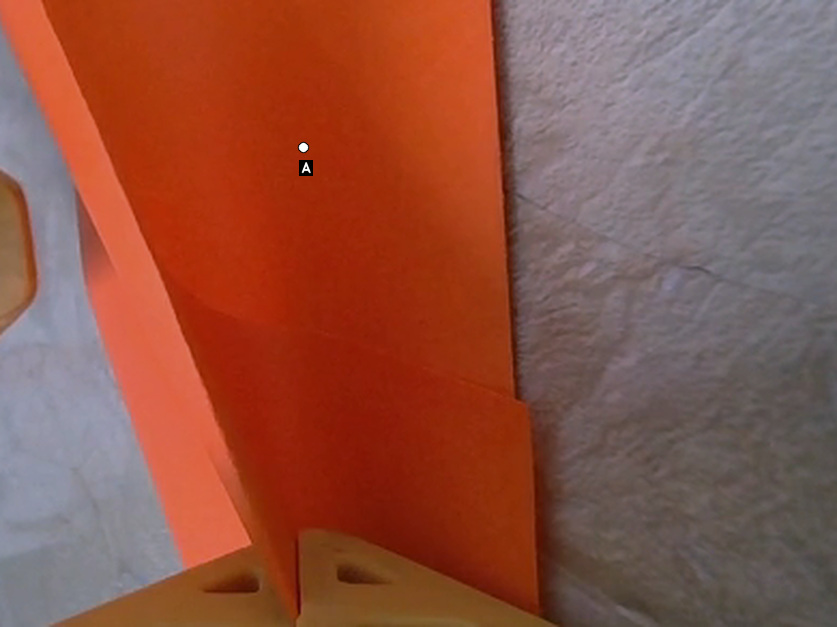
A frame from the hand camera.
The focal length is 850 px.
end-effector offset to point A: Left by 0.0 cm, then up by 4.6 cm, then forward by 1.1 cm.
